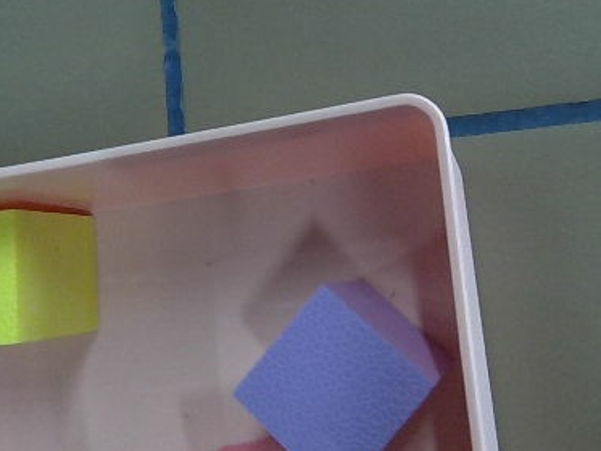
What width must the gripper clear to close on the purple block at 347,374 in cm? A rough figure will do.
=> 6 centimetres
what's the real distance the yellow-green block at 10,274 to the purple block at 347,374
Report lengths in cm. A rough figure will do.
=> 16 centimetres
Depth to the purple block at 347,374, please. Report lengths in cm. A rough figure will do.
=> 30 centimetres
